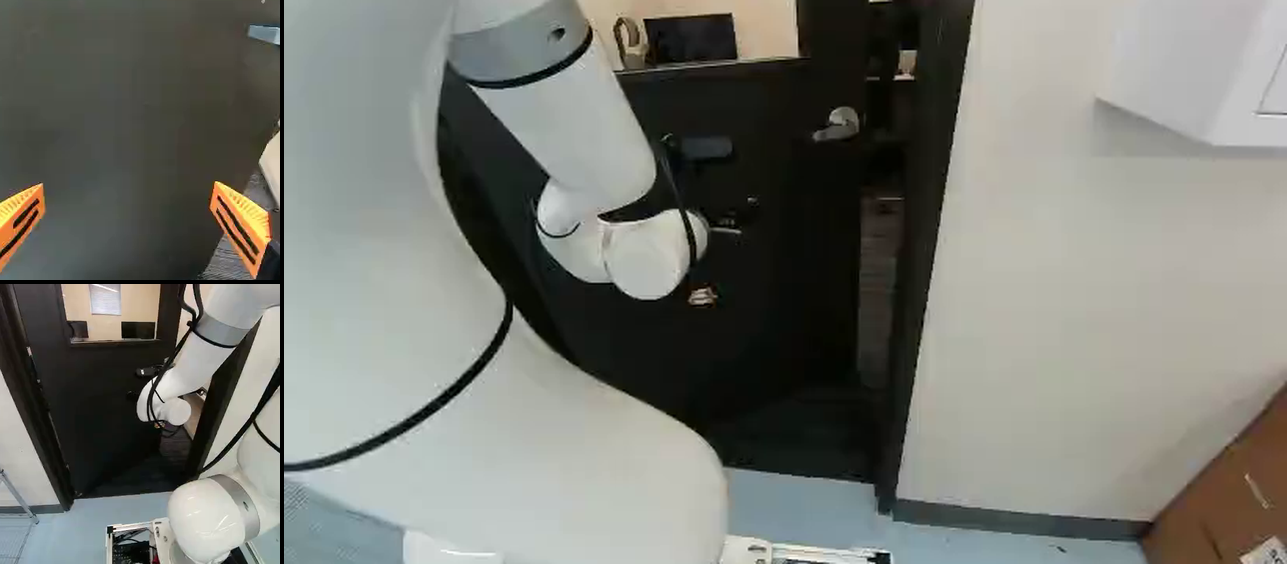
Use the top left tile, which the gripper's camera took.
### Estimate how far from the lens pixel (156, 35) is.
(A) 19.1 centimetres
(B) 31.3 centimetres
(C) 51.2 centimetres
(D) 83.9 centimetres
(B) 31.3 centimetres

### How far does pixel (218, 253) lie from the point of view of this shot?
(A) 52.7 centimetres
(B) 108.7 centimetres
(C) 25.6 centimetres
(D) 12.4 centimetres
(B) 108.7 centimetres

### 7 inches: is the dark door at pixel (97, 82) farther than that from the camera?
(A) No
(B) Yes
(B) Yes

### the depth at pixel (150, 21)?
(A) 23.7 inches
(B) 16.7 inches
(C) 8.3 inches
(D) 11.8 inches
(D) 11.8 inches

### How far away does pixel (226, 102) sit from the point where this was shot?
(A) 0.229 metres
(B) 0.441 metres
(B) 0.441 metres

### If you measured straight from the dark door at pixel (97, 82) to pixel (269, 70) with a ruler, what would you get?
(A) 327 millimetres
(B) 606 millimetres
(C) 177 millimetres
(A) 327 millimetres

